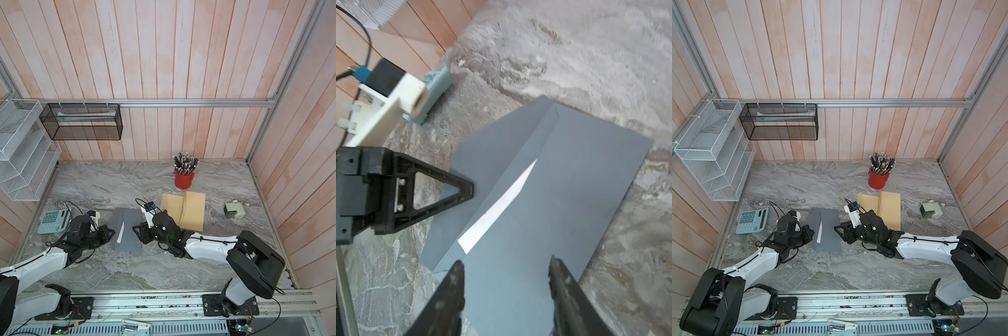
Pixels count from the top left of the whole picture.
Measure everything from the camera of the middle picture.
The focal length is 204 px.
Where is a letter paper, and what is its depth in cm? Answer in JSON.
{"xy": [498, 210], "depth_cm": 24.3}
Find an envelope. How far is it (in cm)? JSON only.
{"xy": [561, 196], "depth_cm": 21.7}
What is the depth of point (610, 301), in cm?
16.1
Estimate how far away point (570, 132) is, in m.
0.250
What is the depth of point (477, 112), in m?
0.358
